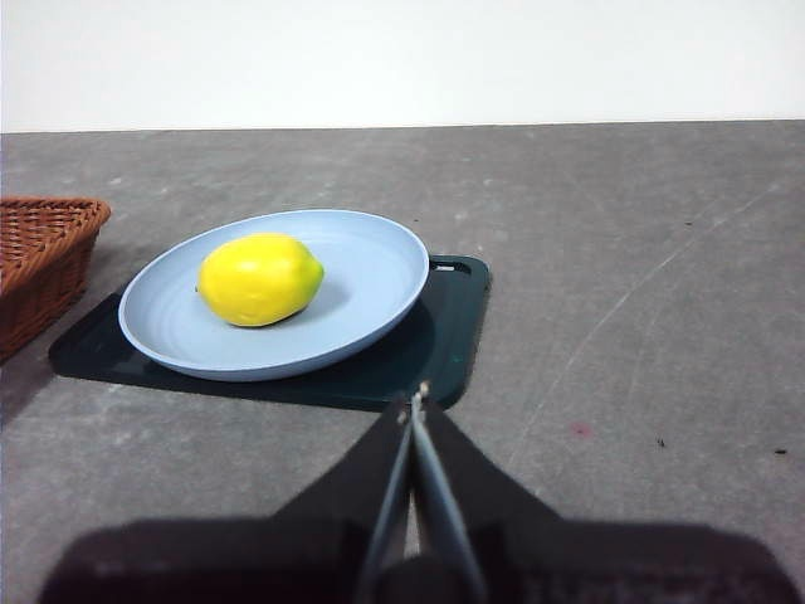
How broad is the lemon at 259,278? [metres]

Roughly 0.073 metres.

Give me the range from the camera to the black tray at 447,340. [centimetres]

Maybe 34.7 centimetres.

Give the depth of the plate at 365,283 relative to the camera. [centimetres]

Its depth is about 39.7 centimetres.

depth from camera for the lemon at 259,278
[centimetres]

33.7 centimetres or so.

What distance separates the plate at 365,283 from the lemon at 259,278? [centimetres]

I'd say 8.3 centimetres.

